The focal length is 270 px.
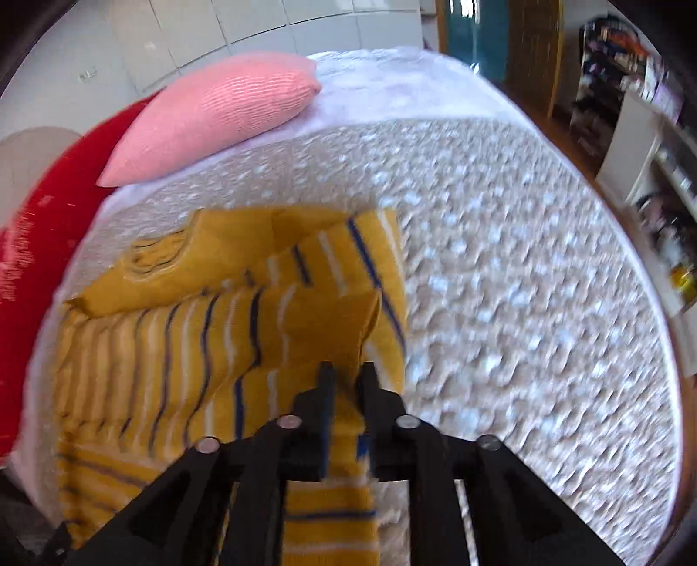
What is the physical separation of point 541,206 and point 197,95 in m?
0.412

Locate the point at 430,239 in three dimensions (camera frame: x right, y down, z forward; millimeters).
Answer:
(58, -41, 173)

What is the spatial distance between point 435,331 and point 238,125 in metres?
0.367

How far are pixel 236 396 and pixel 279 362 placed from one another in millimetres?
31

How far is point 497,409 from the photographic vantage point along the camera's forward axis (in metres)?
0.114

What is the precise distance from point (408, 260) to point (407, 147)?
0.144 meters

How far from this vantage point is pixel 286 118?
1.038ft

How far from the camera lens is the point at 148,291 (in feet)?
0.585

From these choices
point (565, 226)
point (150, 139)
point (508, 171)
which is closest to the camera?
point (565, 226)

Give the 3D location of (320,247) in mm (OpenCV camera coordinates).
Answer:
(-15, -32, 161)

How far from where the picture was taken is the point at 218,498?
0.052m

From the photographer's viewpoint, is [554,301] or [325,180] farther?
[325,180]

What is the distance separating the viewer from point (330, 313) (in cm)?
13.8

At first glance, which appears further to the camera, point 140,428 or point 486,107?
point 486,107

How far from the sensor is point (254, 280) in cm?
17.4

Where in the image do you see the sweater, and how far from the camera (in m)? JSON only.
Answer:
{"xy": [175, 348], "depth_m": 0.152}

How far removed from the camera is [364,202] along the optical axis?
0.199 m

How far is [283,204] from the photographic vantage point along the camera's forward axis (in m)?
0.217
